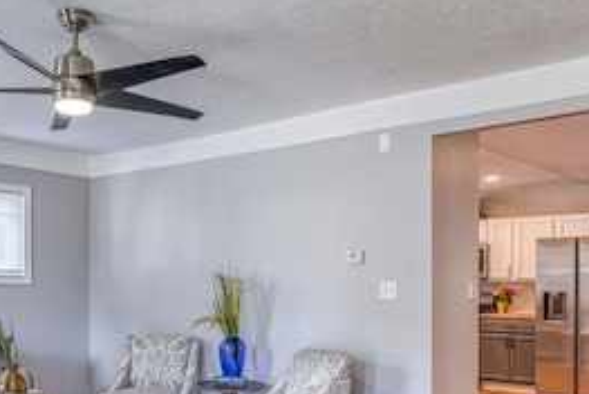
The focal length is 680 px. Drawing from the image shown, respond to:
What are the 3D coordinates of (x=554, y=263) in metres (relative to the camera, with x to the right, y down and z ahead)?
(2.75, 0.76, 7.73)

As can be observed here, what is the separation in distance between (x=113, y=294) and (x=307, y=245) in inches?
85.7

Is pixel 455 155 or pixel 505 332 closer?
pixel 455 155

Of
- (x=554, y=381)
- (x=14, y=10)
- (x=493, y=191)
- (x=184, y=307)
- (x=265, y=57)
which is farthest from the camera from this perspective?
(x=493, y=191)

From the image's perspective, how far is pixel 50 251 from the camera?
19.5 feet

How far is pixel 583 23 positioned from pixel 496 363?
574 centimetres

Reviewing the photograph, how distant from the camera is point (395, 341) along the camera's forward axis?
438 centimetres

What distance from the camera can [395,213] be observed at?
14.8 ft

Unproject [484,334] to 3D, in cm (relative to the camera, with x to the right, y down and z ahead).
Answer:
(227, 171, 848)

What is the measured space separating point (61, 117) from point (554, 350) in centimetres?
606

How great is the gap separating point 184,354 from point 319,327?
110 centimetres

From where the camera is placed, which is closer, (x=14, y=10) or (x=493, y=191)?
(x=14, y=10)

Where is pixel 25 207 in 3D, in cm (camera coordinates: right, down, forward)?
(-239, 9, 580)

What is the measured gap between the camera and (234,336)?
15.8ft

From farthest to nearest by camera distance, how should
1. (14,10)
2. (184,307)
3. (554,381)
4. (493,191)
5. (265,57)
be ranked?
1. (493,191)
2. (554,381)
3. (184,307)
4. (265,57)
5. (14,10)

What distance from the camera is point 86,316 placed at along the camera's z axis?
6.17 meters

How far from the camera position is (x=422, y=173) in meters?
4.43

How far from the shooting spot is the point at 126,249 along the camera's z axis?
19.7ft

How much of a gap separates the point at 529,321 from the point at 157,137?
5.08 m

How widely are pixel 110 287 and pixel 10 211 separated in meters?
1.13

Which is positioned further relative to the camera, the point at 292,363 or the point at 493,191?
the point at 493,191

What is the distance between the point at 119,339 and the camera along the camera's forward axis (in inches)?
233

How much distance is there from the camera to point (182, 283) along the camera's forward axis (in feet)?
18.2
